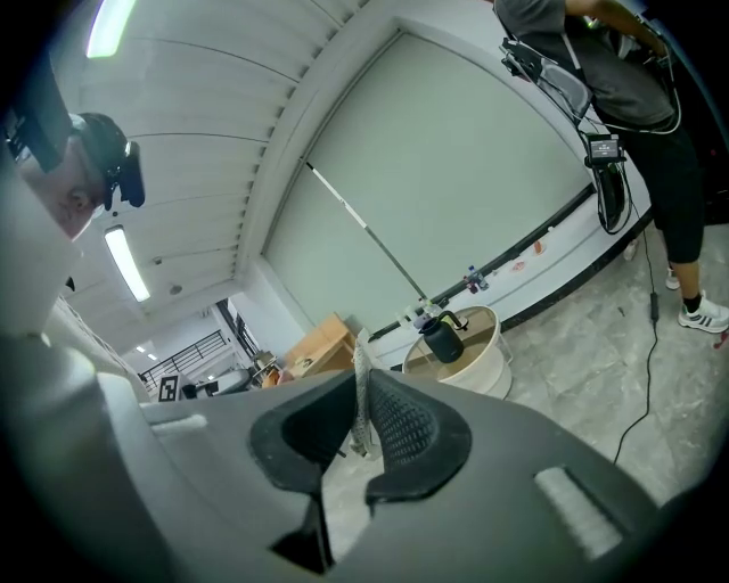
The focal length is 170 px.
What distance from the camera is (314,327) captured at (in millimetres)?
2618

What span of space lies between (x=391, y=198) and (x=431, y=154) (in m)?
0.496

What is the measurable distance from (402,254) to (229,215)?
234.0 cm

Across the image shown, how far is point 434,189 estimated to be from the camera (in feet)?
4.008

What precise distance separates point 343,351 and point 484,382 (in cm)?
163.1

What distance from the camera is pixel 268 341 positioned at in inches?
132.08

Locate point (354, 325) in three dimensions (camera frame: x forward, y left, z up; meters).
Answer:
(2.167, 0.132, -0.521)

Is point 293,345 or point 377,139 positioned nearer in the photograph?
point 377,139

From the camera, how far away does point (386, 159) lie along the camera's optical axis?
4.276 feet

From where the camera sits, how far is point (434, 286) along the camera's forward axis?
4.919 feet

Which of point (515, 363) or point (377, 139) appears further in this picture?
point (377, 139)

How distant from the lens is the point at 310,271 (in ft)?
7.308

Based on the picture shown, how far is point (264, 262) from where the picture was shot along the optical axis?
266.9cm

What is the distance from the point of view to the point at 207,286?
8.376ft

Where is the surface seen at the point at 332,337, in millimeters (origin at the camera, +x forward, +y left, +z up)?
(2090, 416, -668)

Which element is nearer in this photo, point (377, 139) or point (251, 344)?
point (377, 139)

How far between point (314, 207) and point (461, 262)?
163.2cm
